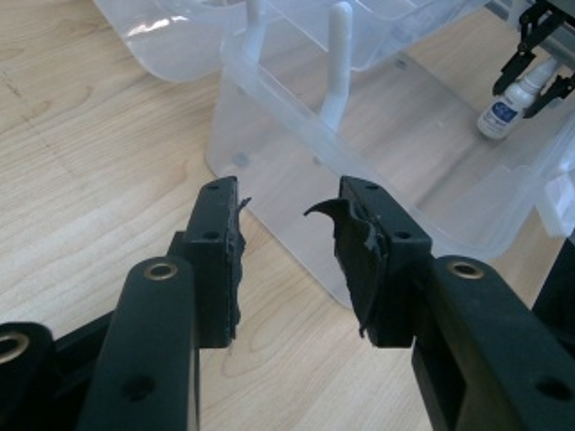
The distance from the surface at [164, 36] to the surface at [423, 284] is 34 cm.
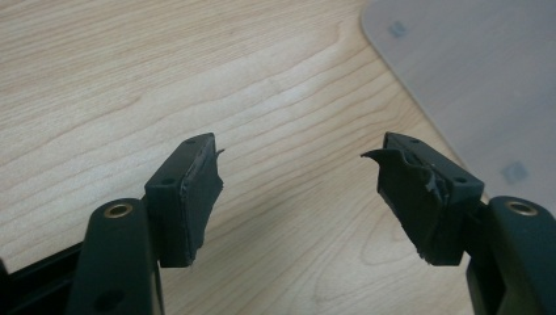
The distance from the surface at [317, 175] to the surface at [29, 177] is 14 cm.
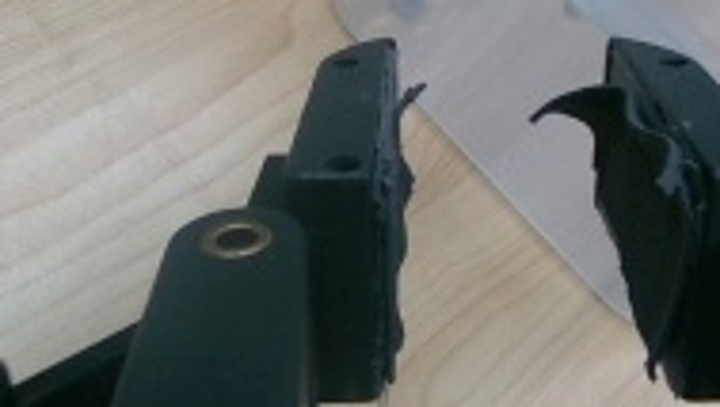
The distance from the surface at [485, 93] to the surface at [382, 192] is 17 cm.
